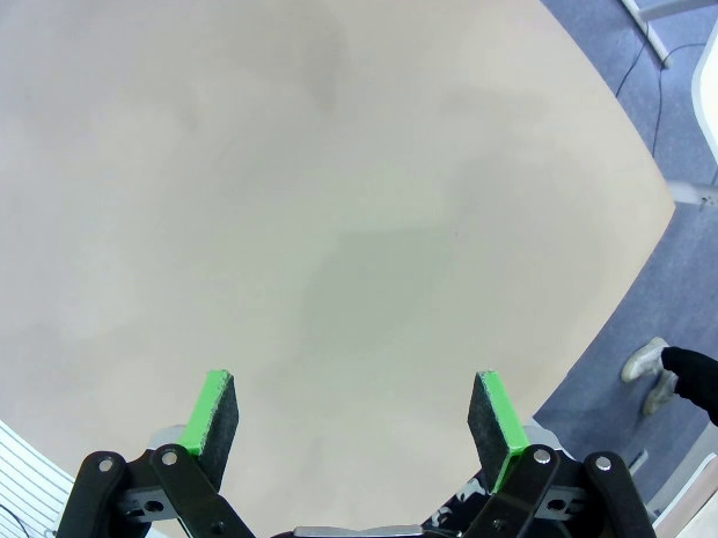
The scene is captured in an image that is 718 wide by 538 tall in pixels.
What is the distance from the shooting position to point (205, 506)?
70mm

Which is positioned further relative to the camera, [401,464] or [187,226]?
[401,464]

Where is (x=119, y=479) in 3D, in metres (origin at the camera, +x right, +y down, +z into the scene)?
(-0.053, 0.047, 0.074)

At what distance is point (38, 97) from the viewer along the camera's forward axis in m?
0.226

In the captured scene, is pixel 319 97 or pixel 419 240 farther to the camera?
pixel 419 240

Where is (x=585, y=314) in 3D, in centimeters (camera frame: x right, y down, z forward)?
(21.6, 4.2, 35.6)

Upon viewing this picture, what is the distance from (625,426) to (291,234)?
200.5 centimetres

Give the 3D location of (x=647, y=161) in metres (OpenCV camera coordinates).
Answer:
(0.289, -0.110, 0.338)

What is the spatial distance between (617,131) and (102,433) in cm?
53.4

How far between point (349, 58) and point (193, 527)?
0.941 feet

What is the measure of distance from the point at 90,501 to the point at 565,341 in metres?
0.386

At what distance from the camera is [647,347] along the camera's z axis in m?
1.456

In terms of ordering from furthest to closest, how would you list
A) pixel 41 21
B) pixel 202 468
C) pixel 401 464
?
pixel 401 464 → pixel 41 21 → pixel 202 468

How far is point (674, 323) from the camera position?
153.2cm

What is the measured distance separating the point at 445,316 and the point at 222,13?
0.285 meters

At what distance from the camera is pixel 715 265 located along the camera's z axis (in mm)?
1539

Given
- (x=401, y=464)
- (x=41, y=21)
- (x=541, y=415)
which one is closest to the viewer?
(x=41, y=21)

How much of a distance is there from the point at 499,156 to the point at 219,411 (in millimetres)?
280

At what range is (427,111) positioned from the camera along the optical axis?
0.947 feet

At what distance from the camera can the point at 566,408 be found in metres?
1.457

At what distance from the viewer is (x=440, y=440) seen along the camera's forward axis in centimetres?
35.1

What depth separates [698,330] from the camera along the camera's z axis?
1.591 metres

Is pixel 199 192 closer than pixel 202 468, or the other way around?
pixel 202 468
